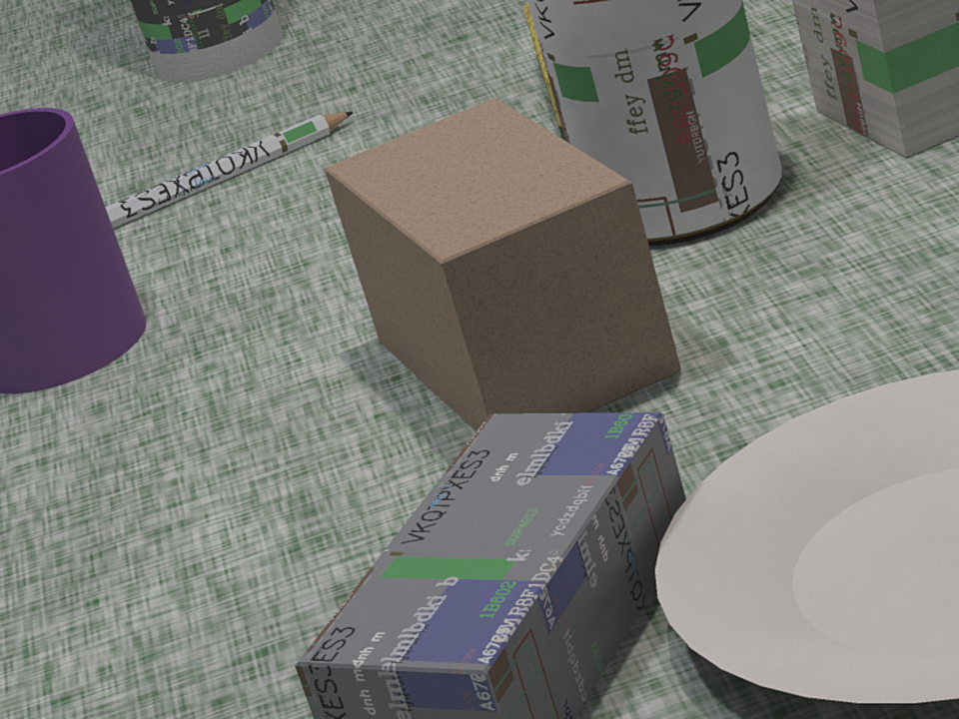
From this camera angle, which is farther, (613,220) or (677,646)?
(613,220)

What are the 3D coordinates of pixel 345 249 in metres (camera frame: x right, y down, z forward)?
(-0.052, -0.043, 1.004)

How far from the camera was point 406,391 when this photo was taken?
88.1cm

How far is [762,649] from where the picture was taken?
26.24 inches

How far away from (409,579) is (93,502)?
21.2 cm

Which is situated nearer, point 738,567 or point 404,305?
point 738,567

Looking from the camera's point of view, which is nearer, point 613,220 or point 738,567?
point 738,567

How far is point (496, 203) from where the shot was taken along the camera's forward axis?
2.697ft

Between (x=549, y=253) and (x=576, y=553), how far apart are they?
14.8 cm

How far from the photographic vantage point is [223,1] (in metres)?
1.215

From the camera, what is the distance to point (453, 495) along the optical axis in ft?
2.374

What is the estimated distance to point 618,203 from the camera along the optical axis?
81.1 centimetres

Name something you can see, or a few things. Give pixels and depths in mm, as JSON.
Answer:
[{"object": "box", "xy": [506, 576], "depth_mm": 678}]

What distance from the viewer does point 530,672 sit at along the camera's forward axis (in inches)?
26.06

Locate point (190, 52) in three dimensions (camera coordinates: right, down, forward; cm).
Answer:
(-13.7, -14.6, 122.4)

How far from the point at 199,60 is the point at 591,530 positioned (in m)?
0.587

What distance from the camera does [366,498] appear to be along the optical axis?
0.821 metres

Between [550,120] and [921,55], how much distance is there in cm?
19.0
